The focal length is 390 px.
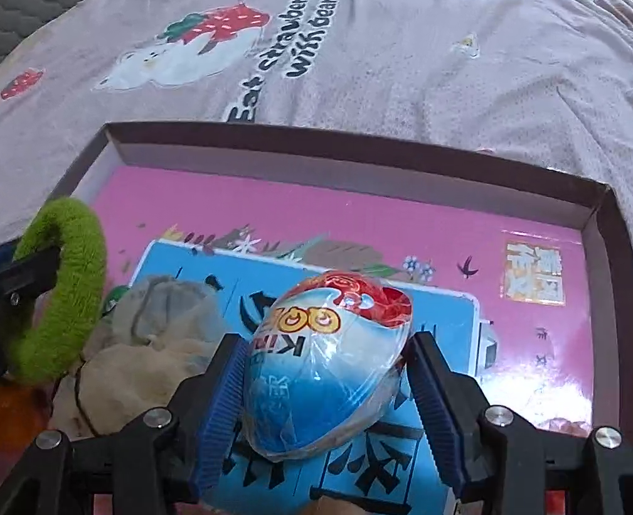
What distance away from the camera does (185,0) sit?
0.382 meters

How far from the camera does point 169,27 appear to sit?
1.112 feet

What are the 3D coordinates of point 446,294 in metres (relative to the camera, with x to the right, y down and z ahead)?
(0.057, 0.017, 0.163)

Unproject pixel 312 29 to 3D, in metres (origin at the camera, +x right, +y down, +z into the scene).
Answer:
(-0.005, -0.202, 0.300)

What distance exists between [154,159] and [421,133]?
0.550 ft

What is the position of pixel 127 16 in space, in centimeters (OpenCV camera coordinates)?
(-25.0, -31.0, 38.5)

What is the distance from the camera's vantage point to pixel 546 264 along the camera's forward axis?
0.162 meters

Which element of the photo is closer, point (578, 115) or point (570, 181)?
point (570, 181)

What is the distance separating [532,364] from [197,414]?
133 millimetres

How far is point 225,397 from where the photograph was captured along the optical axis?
95 millimetres

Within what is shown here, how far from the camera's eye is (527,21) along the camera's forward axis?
29.4 cm

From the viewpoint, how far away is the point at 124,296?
14.7 centimetres

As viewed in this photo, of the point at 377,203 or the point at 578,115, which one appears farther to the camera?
the point at 578,115

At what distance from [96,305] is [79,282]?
11 millimetres

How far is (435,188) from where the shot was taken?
18.4cm

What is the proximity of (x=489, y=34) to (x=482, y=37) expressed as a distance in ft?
0.039

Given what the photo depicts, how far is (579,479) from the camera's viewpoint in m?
0.060

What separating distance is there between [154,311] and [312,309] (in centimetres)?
7.0

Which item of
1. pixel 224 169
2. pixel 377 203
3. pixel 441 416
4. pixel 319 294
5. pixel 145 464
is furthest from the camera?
pixel 224 169

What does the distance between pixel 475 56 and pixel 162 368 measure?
305 millimetres

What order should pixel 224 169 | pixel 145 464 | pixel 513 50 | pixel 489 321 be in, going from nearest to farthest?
pixel 145 464 < pixel 489 321 < pixel 224 169 < pixel 513 50

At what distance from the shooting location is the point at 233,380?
0.103 m

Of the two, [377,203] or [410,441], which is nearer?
[410,441]
